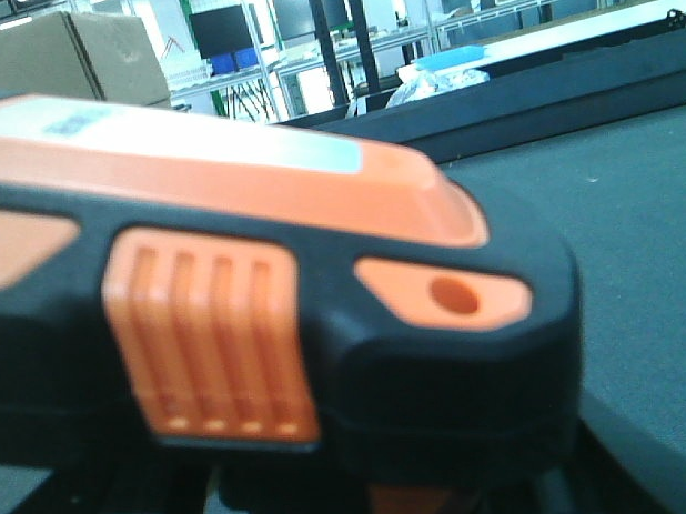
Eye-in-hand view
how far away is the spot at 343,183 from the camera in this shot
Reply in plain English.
The camera's distance to the spot at 343,183 comes out to 0.073 metres.

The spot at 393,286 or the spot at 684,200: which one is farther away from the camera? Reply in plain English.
Comparing the spot at 393,286 with the spot at 684,200, the object at greater depth is the spot at 684,200.

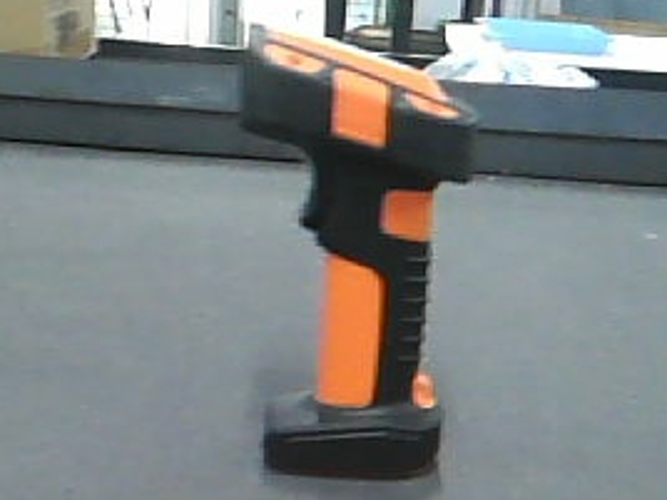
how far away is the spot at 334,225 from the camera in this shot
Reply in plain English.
The camera's distance to the spot at 334,225 comes out to 0.446 metres.

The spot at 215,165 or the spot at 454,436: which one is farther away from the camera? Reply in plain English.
Comparing the spot at 215,165 with the spot at 454,436, the object at greater depth is the spot at 215,165.

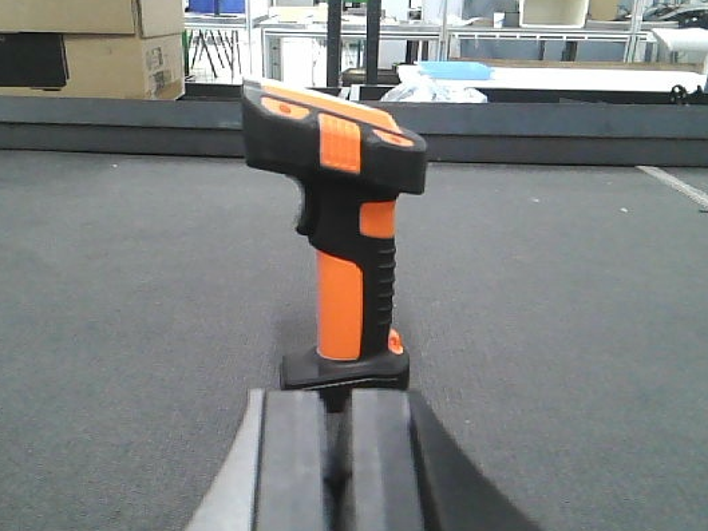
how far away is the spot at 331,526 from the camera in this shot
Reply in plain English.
The camera's distance to the spot at 331,526 comes out to 0.084 metres.

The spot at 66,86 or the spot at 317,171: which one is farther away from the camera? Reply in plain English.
Comparing the spot at 66,86 with the spot at 317,171, the object at greater depth is the spot at 66,86.

